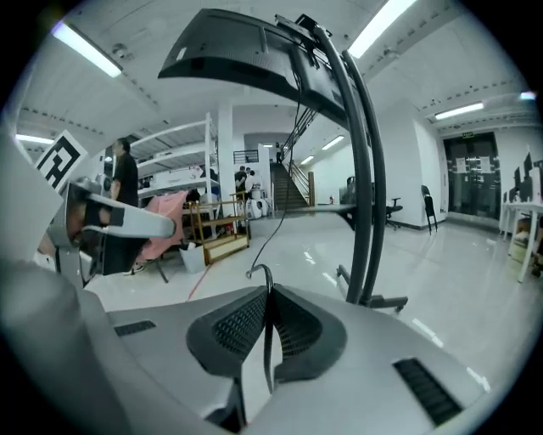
Question: Let me know the depth of the stand at (366, 178). (Unit: m) Format: JSON
Answer: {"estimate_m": 0.32}

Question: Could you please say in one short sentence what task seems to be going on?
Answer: The gripper seems to be handling a thin, dark, hooked item between its fingers, perhaps a cable, though the exact task is not clear.

Question: Which of the surface at (277, 277) or the surface at (250, 173) is the shorter distance from the camera? Format: JSON
Answer: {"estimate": "surface at (277, 277)"}

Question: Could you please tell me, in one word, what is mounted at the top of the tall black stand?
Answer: Monitor

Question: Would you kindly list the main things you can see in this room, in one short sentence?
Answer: I can see a screen on a tall black stand, a hanging cable, a wooden rack, white shelving, a staircase, chairs, desks and a few people.

